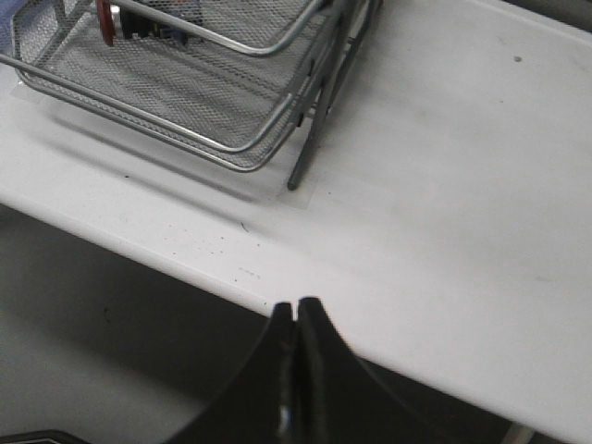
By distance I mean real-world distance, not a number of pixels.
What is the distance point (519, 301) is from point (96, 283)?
949 mm

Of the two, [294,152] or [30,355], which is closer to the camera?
[294,152]

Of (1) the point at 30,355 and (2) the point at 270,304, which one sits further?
(1) the point at 30,355

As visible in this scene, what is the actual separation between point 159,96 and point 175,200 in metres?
0.111

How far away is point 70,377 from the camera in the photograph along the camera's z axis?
0.982 meters

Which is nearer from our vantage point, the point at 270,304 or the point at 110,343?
the point at 270,304

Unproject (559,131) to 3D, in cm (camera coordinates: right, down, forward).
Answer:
(28.4, -8.5, 49.1)

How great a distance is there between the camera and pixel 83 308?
1050mm

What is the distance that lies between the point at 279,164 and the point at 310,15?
17.8 cm

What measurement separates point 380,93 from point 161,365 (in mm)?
797

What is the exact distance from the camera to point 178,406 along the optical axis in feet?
3.204

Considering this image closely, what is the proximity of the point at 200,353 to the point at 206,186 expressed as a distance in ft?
2.329

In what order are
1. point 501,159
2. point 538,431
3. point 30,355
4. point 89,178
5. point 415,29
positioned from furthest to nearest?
point 30,355
point 415,29
point 501,159
point 89,178
point 538,431

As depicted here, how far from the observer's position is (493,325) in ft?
1.276

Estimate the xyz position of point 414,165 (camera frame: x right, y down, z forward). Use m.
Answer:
(0.121, -0.046, 0.454)

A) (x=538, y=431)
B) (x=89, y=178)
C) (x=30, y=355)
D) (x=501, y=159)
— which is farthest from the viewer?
(x=30, y=355)

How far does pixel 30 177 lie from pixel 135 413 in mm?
724

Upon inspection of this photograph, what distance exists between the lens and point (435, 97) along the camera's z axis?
19.50 inches

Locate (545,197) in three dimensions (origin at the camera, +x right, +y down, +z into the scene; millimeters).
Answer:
(248, -14, 452)

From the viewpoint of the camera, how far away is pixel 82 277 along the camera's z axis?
108.1cm

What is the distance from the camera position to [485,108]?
19.49 inches

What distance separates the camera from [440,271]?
406 mm

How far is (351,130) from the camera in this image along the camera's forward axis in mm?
465
